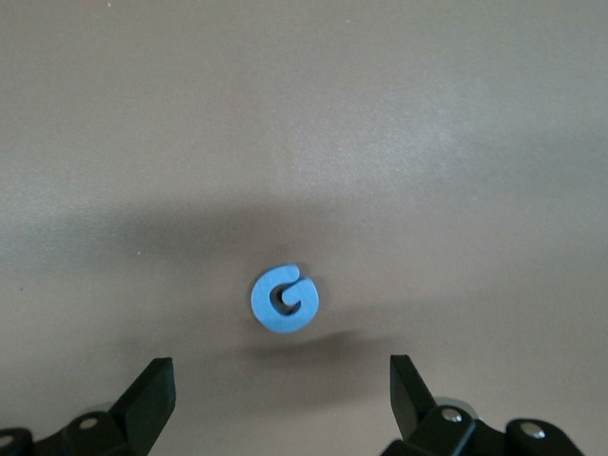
Taking depth into account, what's the distance between the spot at column 431, row 325 and the spot at column 418, row 161? Reply in plain English. Answer: The spot at column 431, row 325 and the spot at column 418, row 161 are 8.3 cm apart.
What is the distance between the camera and the spot at column 431, row 325? Reply in plain English. Answer: The depth of the spot at column 431, row 325 is 18.6 cm.
Tell me how far it is between the spot at column 352, row 300 and the spot at column 467, row 306. Reply in plain English. Answer: The actual distance between the spot at column 352, row 300 and the spot at column 467, row 306 is close to 5.9 cm.
Guess how far the spot at column 418, row 161 is from the lens. Reply in plain English. Answer: The spot at column 418, row 161 is at a depth of 17.8 cm.
How far is the spot at column 65, row 45 located from the spot at column 363, row 128? Reply in plain English. Answer: The distance from the spot at column 65, row 45 to the spot at column 363, row 128 is 14.5 cm.
how about the spot at column 467, row 306, is it farther than 30 cm from the camera
Reply YES or NO. Answer: NO.
How far is the spot at column 65, row 45 from me, looking through this camera? Reply in plain English. Answer: Measured from the camera, the spot at column 65, row 45 is 17.0 cm away.
How far away does the spot at column 352, row 300 sit from the point where this was shot? Reply in plain English. Answer: Looking through the camera, the spot at column 352, row 300 is about 18.4 cm away.
